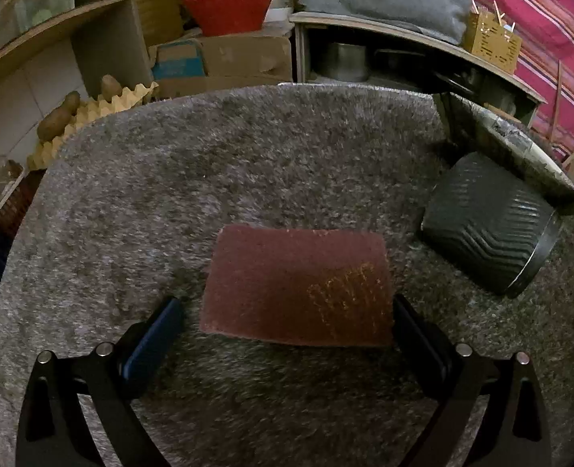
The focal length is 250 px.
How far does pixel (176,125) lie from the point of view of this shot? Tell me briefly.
Depth: 18.7 centimeters.
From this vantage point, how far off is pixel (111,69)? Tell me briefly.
Roughly 41.0 centimeters from the viewpoint.
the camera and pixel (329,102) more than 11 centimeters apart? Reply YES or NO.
YES.
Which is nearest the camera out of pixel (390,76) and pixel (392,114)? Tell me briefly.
Pixel (392,114).
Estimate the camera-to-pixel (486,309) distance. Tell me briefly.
It's 10.2 centimeters away.
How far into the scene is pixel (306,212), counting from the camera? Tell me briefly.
Estimated at 14.0 centimeters.
